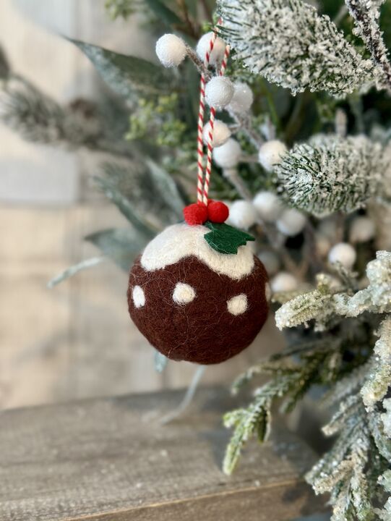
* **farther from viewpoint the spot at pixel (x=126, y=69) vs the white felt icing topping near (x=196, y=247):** The spot at pixel (x=126, y=69).
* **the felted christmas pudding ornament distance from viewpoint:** 38 cm.
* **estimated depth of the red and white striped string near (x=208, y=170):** 40 cm.
